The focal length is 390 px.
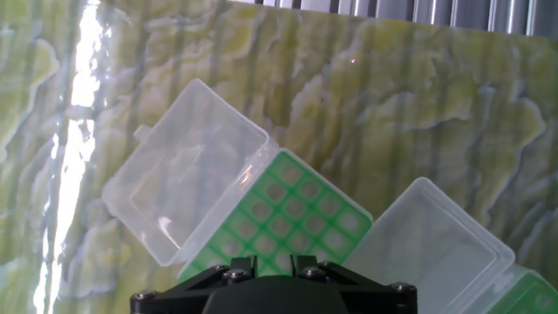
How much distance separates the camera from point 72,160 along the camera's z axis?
41.8cm

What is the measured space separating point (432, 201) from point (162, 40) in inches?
12.83

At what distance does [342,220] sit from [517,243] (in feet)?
0.781

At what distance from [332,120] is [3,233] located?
1.207 ft

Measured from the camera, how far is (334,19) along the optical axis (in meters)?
0.413

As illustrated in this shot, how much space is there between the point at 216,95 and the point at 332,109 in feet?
0.403

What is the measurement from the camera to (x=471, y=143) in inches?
15.96

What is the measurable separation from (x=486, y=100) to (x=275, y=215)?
0.269m

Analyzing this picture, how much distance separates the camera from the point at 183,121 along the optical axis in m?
0.415

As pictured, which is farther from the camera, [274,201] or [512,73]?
[512,73]

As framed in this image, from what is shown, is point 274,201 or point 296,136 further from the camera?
point 296,136

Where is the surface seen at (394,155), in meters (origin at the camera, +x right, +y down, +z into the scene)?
(0.117, 0.002, 0.408)

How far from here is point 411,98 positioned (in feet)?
1.341

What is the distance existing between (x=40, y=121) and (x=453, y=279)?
45.8cm

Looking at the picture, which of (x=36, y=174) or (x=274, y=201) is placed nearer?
(x=274, y=201)

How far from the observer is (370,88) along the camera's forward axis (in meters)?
0.410

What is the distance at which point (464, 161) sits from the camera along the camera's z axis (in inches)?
15.96

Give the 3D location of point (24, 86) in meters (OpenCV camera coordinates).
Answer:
(-0.273, -0.071, 0.421)

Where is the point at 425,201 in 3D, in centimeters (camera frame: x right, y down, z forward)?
(14.7, 4.9, 40.2)

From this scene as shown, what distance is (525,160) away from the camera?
1.323 feet

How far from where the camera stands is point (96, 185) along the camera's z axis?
41.7 centimetres
